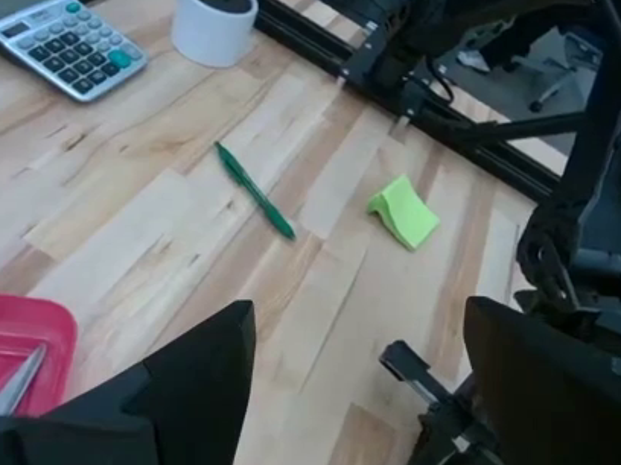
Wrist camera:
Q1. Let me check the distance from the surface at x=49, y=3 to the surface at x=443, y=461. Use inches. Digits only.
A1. 23.6

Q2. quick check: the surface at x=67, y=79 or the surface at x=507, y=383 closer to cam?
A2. surface at x=507, y=383

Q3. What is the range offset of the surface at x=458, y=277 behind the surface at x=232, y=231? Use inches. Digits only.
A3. 3.3

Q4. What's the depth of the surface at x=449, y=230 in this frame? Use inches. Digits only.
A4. 24.3

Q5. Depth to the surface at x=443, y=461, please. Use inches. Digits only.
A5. 13.9

